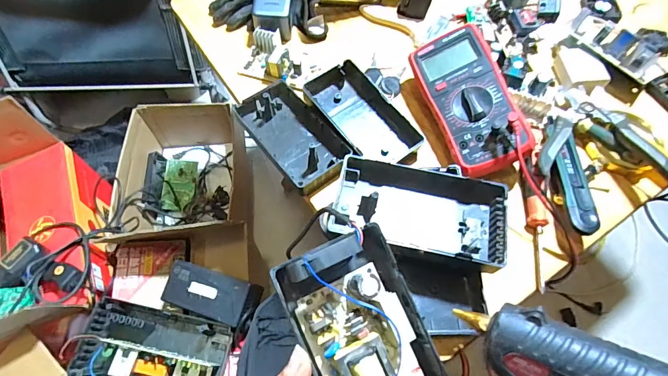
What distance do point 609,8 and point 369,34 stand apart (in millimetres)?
363

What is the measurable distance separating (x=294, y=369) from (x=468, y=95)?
1.152ft

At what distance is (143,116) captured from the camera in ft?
3.252

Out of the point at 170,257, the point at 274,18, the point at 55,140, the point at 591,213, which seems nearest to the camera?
the point at 591,213

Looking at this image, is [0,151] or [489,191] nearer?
[489,191]

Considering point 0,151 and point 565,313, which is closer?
point 0,151

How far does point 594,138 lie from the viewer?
47.1cm

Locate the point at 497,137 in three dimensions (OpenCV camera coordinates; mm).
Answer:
(182, -56, 430)

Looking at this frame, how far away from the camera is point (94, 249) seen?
0.790 meters

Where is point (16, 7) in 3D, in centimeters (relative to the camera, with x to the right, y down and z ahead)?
(-69.6, -39.6, 85.0)

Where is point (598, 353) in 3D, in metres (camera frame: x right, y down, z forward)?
(0.139, 0.087, 0.204)

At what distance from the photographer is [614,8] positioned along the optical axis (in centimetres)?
57.9

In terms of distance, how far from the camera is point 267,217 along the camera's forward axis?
108.5 centimetres

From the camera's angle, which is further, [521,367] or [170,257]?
[170,257]

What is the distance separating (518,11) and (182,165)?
2.760 feet

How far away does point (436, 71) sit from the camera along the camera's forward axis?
18.79 inches

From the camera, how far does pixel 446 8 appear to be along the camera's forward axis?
1.916 feet

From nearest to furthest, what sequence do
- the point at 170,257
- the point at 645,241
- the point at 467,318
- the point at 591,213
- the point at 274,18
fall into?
the point at 467,318 < the point at 591,213 < the point at 274,18 < the point at 170,257 < the point at 645,241

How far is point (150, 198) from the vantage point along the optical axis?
38.24 inches

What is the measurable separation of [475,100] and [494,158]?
0.073 m

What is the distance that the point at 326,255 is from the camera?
25.6 centimetres

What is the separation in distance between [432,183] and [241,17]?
0.388 meters

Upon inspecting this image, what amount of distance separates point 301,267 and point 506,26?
1.519 feet
